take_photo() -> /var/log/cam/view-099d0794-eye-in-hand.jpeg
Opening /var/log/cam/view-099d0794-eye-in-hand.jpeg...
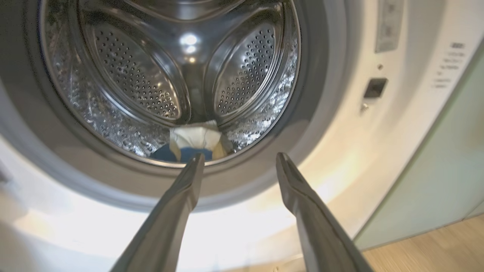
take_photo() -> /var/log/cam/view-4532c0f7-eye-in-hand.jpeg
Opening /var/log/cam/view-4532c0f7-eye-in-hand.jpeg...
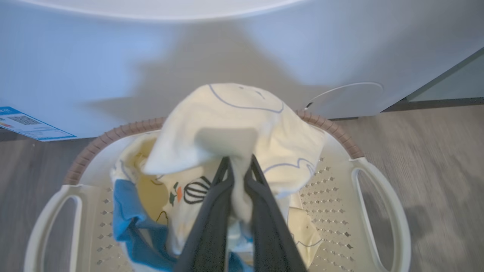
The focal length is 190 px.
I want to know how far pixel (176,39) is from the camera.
The depth is 14.7 cm.
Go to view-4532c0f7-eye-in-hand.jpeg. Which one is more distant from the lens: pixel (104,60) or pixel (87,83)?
Pixel (87,83) is the farther one.
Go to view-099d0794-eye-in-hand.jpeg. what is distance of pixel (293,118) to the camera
I'd estimate 24.3 cm.
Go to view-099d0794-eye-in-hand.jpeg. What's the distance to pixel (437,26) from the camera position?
That's 15.0 cm.
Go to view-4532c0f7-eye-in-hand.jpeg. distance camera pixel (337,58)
Approximately 19.3 cm.
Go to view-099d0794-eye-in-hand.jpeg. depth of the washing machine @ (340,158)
The camera is 24.5 cm from the washing machine @ (340,158).
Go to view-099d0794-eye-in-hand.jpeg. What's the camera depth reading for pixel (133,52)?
45.2 cm.
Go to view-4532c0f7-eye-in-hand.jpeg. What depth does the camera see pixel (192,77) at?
That's 19.9 cm.
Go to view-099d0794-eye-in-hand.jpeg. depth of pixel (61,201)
It's about 20.8 cm away.
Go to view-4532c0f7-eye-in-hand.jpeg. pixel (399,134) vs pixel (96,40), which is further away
Probably pixel (399,134).
